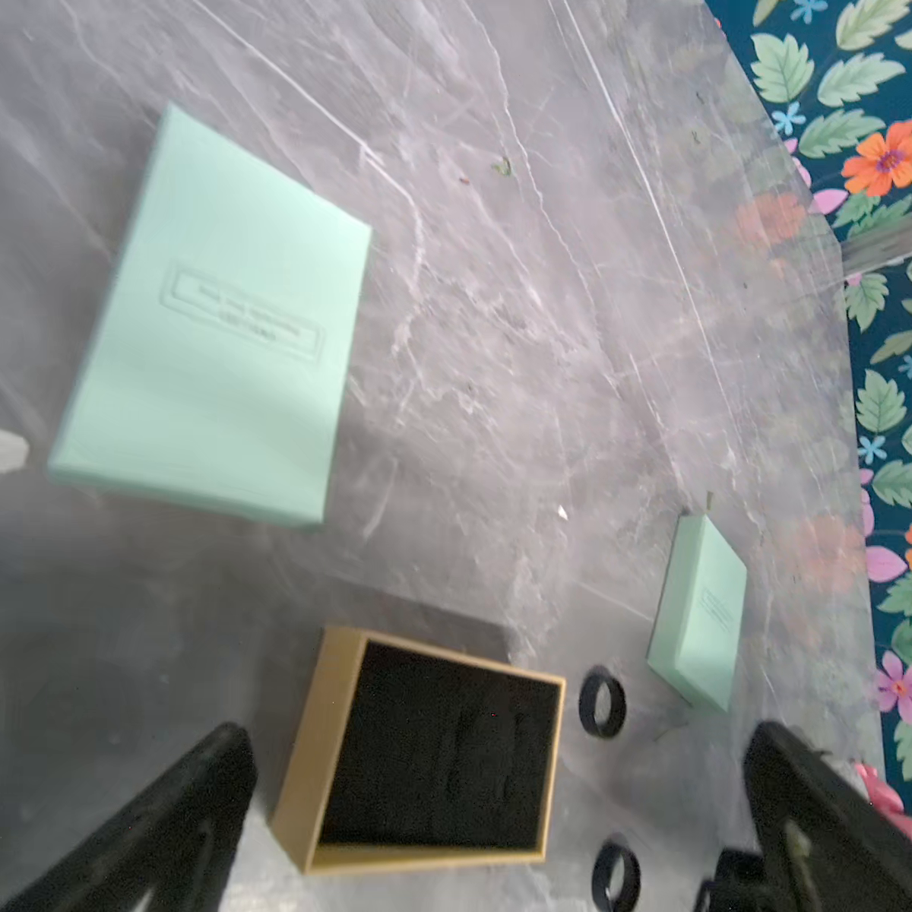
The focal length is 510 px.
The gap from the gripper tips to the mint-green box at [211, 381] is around 9.2 cm.
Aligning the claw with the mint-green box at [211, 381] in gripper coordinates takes 6.3 cm left and 5.2 cm up.
